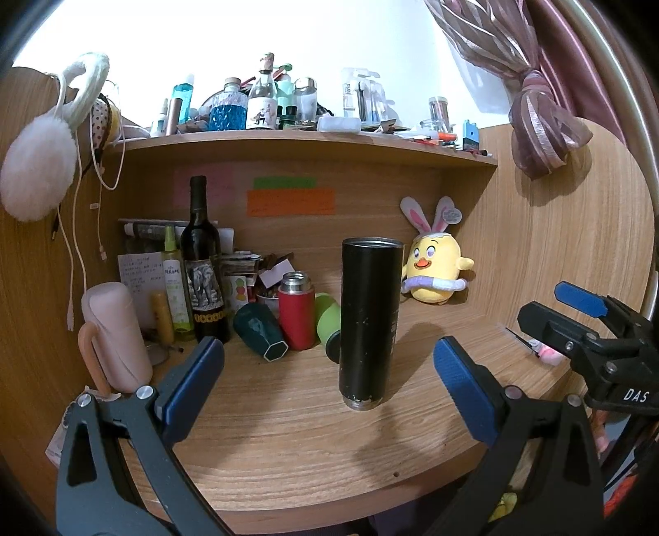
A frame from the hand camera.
| the spot at x=410, y=254 camera range | 26 in. |
| greater camera distance (the spot at x=349, y=290, the spot at x=254, y=355) | The spot at x=254, y=355. |
| farther from viewpoint the spot at x=193, y=190 vs the spot at x=354, y=167 | The spot at x=354, y=167. |
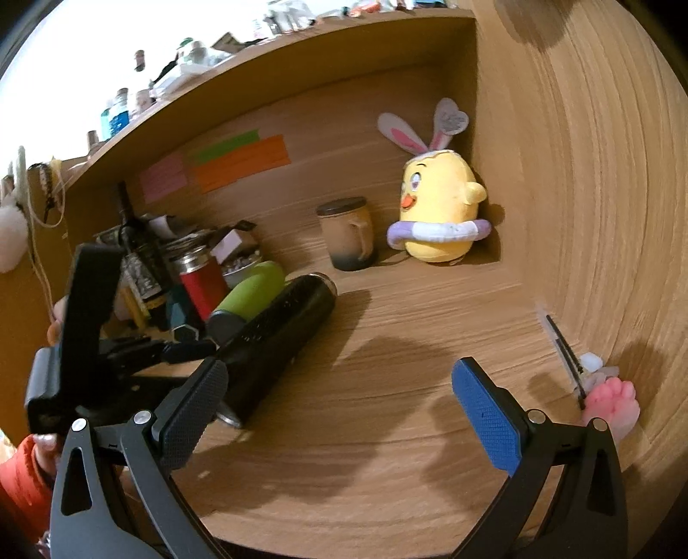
| the spot at x=369, y=171 camera range | 18 in. |
| greater camera distance (the spot at x=182, y=460, the spot at x=215, y=72) | The spot at x=215, y=72. |
| farther from viewpoint the spot at x=382, y=121 vs the spot at x=180, y=375 | The spot at x=382, y=121. |
